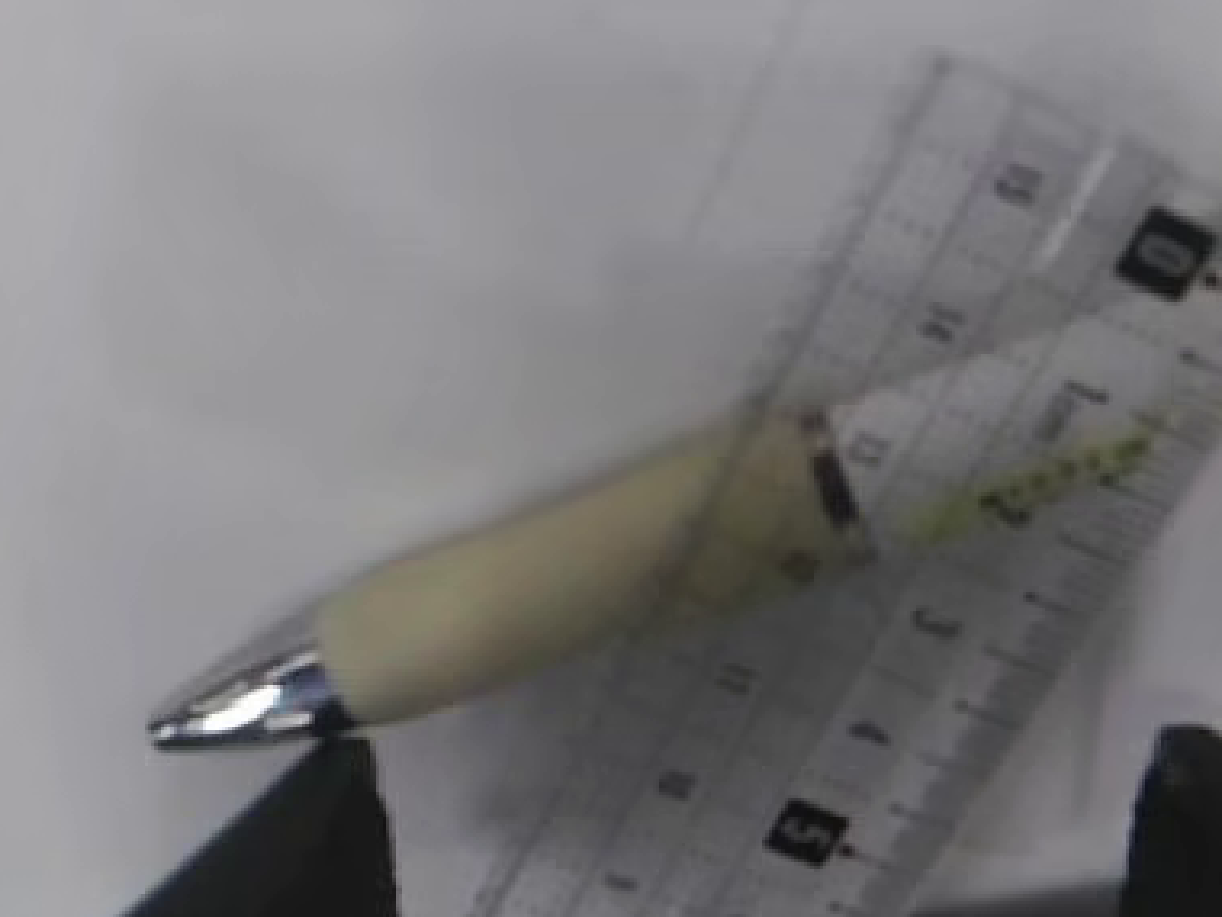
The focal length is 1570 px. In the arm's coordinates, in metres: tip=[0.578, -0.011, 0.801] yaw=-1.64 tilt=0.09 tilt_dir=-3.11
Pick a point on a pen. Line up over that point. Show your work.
Pen: at (606, 580)
Spot straight below the gripper: (754, 781)
Offset right in the picture: about -0.010 m
Offset up in the picture: about 0.019 m
Picture right, in the arm's axes = (cos(yaw), sin(yaw)) = (cos(-1.64), sin(-1.64)) = (-0.069, -0.998)
Picture up, in the arm's axes = (-sin(yaw), cos(yaw)) = (0.998, -0.069)
Move = offset right * picture right + offset up * picture up = -0.010 * (-0.069, -0.998) + 0.019 * (0.998, -0.069) = (0.020, 0.009) m
New position = tip + move = (0.578, -0.011) + (0.020, 0.009) = (0.598, -0.002) m
Distance to move = sqrt(0.020^2 + 0.009^2) = 0.022 m
Lined up before moving (within 0.02 m)? 0.022 >= 0.02, so no
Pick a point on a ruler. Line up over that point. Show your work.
Ruler: at (924, 706)
Spot straight below the gripper: (754, 781)
Offset right in the picture: about 0.012 m
Offset up in the picture: about 0.011 m
Picture right, in the arm's axes = (cos(yaw), sin(yaw)) = (cos(-1.64), sin(-1.64)) = (-0.069, -0.998)
Picture up, in the arm's axes = (-sin(yaw), cos(yaw)) = (0.998, -0.069)
Move = offset right * picture right + offset up * picture up = 0.012 * (-0.069, -0.998) + 0.011 * (0.998, -0.069) = (0.010, -0.013) m
New position = tip + move = (0.578, -0.011) + (0.010, -0.013) = (0.588, -0.024) m
Distance to move = sqrt(0.010^2 + (-0.013)^2) = 0.016 m
Lined up before moving (within 0.02 m)? 0.016 < 0.02, so yes
